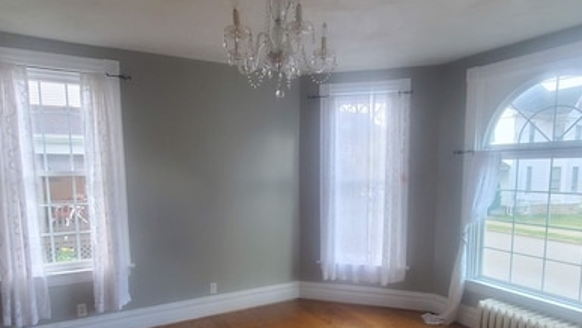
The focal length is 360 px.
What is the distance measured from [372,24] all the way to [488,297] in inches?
98.1

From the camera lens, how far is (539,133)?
2812 mm

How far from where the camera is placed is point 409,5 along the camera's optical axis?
7.51 feet

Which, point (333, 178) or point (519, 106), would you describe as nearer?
point (519, 106)

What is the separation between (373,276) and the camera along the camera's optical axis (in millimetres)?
3627

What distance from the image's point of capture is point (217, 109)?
363cm

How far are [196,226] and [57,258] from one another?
1143 mm

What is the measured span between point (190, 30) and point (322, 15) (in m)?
1.00

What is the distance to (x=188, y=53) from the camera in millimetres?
3364

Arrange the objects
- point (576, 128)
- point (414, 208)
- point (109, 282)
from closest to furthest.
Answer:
point (576, 128)
point (109, 282)
point (414, 208)

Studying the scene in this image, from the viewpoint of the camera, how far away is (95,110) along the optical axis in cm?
309

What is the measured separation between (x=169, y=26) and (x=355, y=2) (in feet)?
4.36

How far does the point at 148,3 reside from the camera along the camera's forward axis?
2.37m

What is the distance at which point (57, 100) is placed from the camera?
3.08 meters

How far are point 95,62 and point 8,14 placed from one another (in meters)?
0.64

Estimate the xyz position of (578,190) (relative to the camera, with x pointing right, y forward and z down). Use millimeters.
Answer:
(2116, 2549, 201)

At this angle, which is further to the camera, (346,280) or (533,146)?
(346,280)

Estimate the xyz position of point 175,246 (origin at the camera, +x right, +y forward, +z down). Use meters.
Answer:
(-1.09, 3.41, 0.79)

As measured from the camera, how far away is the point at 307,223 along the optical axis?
4.00 m

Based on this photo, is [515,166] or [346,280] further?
[346,280]

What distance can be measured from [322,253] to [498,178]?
1852 millimetres

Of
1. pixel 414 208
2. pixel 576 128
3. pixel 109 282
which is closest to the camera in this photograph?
pixel 576 128

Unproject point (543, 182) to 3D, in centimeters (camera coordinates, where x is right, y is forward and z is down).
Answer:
(202, 278, 16)
